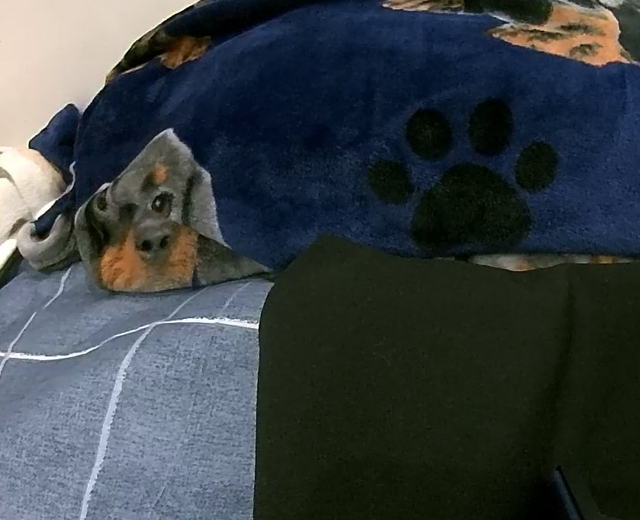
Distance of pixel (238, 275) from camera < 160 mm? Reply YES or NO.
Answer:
NO
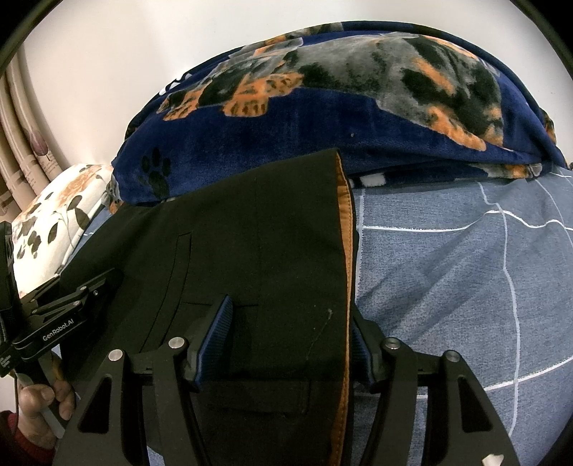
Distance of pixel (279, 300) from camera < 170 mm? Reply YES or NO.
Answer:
YES
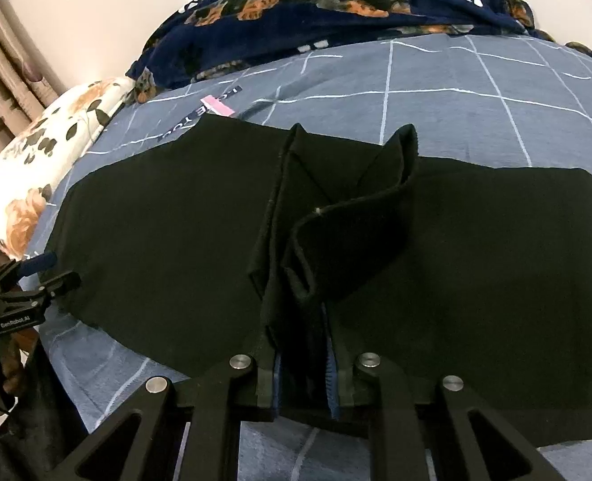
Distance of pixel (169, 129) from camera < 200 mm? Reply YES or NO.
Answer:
NO
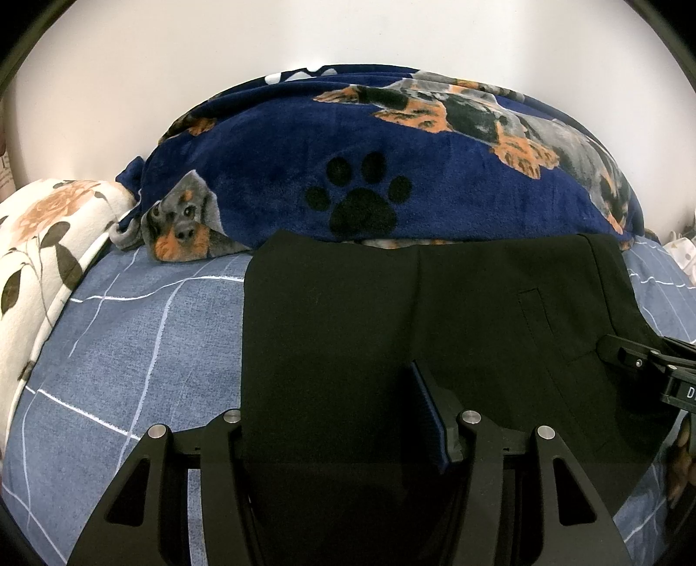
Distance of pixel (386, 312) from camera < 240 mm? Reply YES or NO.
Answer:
YES
